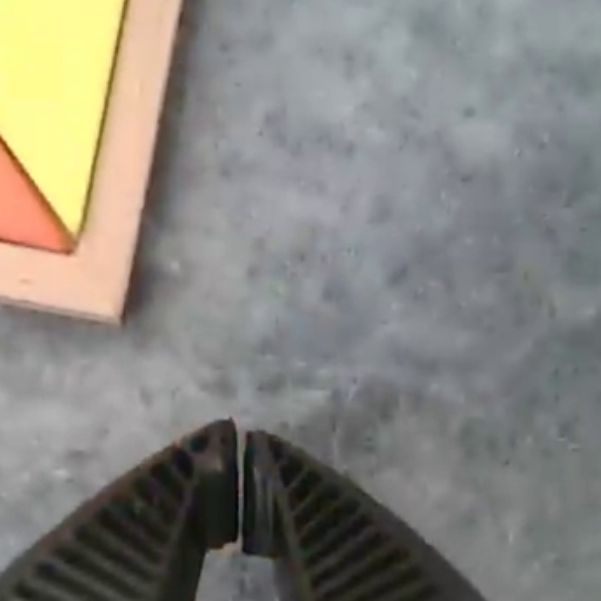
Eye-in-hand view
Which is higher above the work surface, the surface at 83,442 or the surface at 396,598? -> surface at 396,598
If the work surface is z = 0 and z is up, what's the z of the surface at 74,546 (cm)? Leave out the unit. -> 3.9
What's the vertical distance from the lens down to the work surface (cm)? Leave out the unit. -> 14.1
